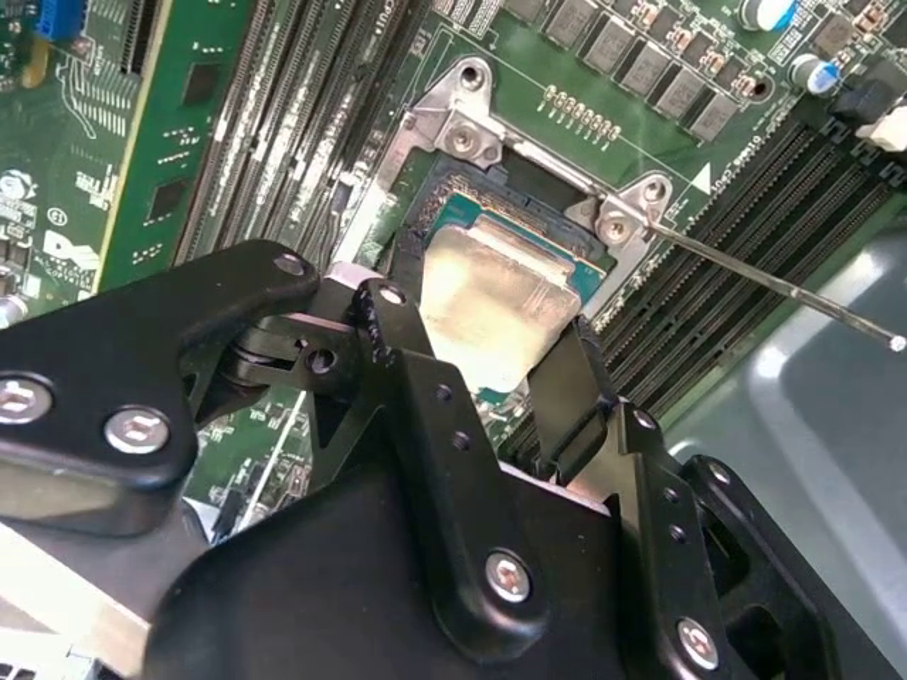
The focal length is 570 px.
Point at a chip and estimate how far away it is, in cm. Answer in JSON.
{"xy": [167, 194], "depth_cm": 13.2}
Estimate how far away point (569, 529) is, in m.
0.084
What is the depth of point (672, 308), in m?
0.167
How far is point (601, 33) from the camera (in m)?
0.125
